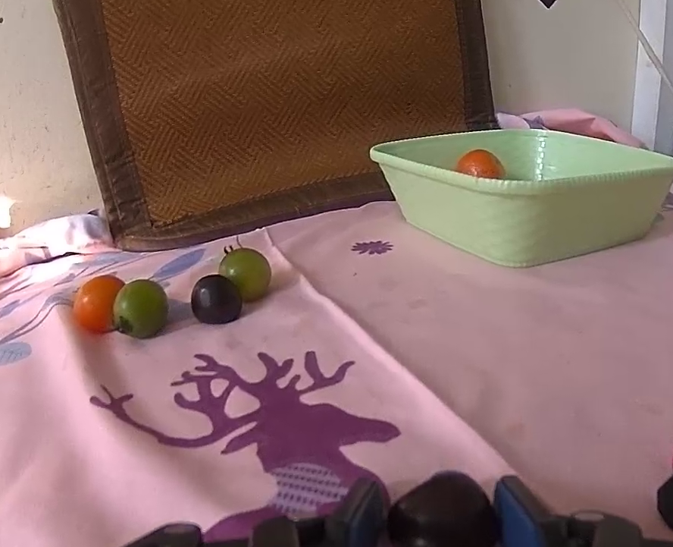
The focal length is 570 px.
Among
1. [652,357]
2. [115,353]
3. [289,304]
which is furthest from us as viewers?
[289,304]

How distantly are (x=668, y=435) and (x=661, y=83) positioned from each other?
0.61 metres

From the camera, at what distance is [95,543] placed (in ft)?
0.50

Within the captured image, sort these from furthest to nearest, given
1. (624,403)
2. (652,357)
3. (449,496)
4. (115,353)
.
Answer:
(115,353) > (652,357) > (624,403) > (449,496)

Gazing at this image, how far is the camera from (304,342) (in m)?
0.26

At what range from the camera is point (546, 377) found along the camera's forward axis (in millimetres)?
211

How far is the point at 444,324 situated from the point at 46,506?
0.614ft

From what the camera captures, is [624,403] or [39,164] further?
[39,164]

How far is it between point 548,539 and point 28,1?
20.80 inches

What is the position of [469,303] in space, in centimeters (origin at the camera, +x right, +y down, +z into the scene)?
(6.6, 1.5, 27.4)

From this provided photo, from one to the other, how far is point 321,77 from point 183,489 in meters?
0.41

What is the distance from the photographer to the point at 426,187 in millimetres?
341

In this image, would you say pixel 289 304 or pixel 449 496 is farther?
pixel 289 304

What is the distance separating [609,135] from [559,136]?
0.21 m

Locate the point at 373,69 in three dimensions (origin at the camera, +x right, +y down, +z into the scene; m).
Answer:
(0.028, -0.194, 0.511)

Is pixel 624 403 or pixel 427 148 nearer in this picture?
pixel 624 403

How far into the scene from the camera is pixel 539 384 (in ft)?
0.68

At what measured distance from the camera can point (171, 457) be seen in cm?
18.7

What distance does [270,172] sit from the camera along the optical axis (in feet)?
1.69

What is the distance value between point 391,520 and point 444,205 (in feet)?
0.75

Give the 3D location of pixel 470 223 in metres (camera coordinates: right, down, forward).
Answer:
(0.075, -0.029, 0.315)

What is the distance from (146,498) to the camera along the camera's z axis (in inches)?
6.68

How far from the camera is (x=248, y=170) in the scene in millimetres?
512
